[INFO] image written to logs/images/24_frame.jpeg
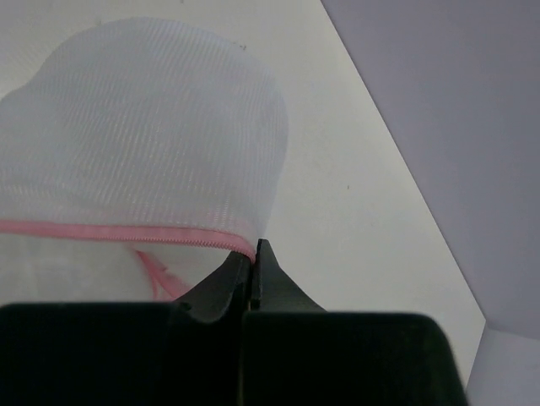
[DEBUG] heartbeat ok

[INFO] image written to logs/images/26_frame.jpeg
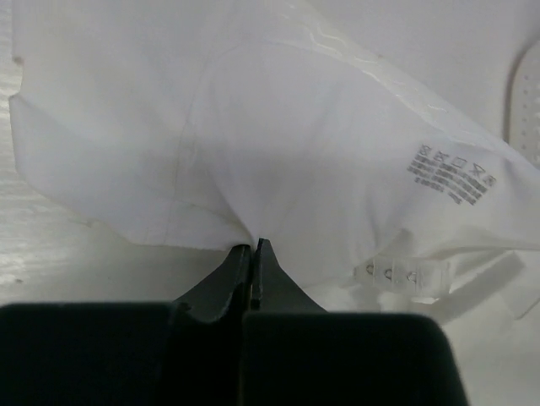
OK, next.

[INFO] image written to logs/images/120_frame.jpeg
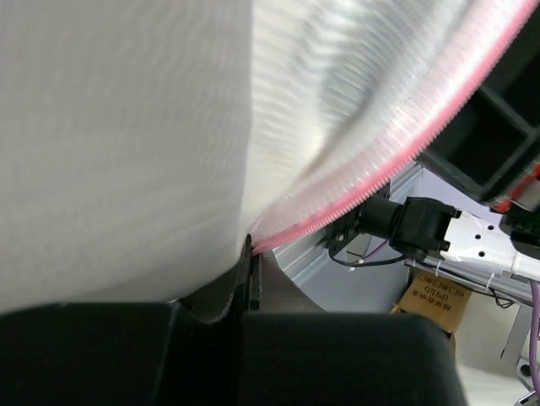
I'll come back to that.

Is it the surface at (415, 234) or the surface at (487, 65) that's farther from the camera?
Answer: surface at (415, 234)
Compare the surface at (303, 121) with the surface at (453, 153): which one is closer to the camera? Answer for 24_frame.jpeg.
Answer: surface at (303, 121)
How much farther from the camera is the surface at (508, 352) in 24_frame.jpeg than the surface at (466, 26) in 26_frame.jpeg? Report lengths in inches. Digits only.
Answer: 21.1
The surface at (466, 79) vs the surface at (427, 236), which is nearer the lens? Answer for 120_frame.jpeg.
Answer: surface at (466, 79)
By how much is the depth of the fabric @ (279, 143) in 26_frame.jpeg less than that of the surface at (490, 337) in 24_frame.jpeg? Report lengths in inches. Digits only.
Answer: 25.8
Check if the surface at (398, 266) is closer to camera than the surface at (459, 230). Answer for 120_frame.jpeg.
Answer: No
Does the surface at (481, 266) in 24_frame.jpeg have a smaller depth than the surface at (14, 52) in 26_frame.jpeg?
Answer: No
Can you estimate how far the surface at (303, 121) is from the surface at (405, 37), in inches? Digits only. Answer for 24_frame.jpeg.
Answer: 6.8
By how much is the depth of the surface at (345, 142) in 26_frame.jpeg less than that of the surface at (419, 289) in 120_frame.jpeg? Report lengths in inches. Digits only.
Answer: 27.1
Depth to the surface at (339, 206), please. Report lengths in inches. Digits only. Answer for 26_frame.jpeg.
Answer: 6.9
